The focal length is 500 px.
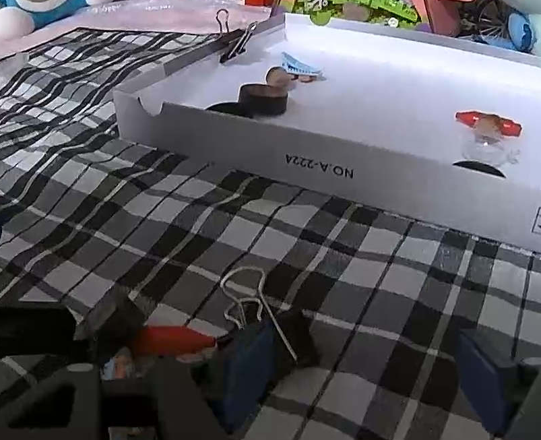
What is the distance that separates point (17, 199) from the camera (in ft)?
0.905

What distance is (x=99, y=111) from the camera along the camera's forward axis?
348mm

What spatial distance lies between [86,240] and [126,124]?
0.097 metres

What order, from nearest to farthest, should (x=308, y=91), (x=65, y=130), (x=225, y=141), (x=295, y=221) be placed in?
1. (x=295, y=221)
2. (x=225, y=141)
3. (x=65, y=130)
4. (x=308, y=91)

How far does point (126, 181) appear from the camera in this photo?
27.5 cm

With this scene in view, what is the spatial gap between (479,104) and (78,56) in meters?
0.395

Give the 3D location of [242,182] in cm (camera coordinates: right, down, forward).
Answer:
(-1.5, -2.0, 27.3)

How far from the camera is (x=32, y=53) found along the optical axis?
492mm

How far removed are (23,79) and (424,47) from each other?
0.373m

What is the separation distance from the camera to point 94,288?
21.5 centimetres

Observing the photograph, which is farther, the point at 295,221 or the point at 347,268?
the point at 295,221

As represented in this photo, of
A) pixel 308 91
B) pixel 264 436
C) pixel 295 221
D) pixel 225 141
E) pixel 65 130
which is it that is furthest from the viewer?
pixel 308 91

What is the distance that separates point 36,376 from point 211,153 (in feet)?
0.514

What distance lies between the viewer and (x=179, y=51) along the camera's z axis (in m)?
0.443

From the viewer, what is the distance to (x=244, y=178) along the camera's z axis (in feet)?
0.900

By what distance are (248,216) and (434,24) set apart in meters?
0.299

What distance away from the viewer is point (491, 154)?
0.284m

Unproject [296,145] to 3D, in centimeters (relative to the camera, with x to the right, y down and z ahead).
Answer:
(1.3, -3.7, 24.8)

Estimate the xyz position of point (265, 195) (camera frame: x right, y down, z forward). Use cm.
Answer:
(-0.3, -1.3, 26.2)

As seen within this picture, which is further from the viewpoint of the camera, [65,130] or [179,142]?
[65,130]

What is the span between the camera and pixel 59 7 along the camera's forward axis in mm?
629

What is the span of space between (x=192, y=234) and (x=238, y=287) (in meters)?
0.044

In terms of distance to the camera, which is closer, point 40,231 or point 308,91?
point 40,231
